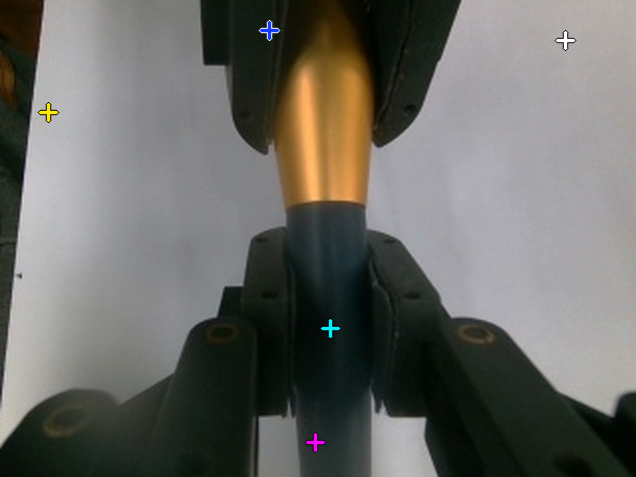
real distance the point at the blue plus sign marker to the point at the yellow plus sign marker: 131 mm.
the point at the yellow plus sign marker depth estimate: 155 mm.
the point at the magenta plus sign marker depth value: 81 mm.
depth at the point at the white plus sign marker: 168 mm.
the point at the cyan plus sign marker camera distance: 77 mm.
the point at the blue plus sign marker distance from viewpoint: 66 mm.
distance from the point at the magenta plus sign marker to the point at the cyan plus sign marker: 23 mm.
